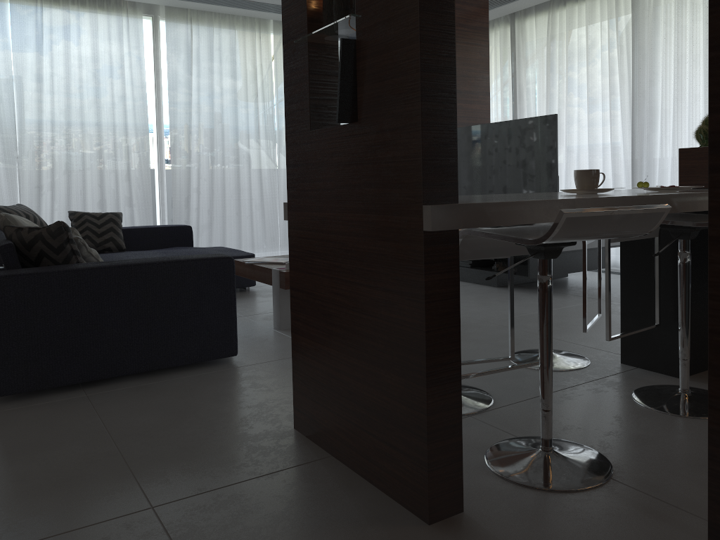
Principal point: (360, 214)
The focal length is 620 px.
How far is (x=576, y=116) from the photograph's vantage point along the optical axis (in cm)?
595

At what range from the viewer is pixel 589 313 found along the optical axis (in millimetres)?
3768

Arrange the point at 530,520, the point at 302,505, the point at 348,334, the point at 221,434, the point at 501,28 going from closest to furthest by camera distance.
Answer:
1. the point at 530,520
2. the point at 302,505
3. the point at 348,334
4. the point at 221,434
5. the point at 501,28

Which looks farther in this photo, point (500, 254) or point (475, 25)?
point (475, 25)

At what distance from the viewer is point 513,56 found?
6549 mm

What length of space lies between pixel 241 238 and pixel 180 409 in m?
4.11

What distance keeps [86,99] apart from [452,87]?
5021mm

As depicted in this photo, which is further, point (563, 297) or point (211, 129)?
point (211, 129)

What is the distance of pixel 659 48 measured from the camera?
5178 mm

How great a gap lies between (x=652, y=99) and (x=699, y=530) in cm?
445

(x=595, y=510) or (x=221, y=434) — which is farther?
(x=221, y=434)

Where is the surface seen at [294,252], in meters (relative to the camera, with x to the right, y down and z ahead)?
(-0.21, 0.12, 2.02)

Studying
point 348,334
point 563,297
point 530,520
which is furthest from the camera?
point 563,297

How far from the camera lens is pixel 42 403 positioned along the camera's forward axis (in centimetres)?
239

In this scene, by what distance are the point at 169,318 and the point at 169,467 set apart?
99 cm

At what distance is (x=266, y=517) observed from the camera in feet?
5.00

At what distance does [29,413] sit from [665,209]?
225 centimetres

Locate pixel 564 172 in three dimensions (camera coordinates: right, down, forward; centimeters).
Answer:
(199, -41, 602)

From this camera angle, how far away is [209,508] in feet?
5.16

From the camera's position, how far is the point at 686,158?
3.20 metres

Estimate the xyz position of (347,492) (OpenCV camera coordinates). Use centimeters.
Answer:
(-3, 73, 164)

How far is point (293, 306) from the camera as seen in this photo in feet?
6.71

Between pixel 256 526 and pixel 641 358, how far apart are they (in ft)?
6.11
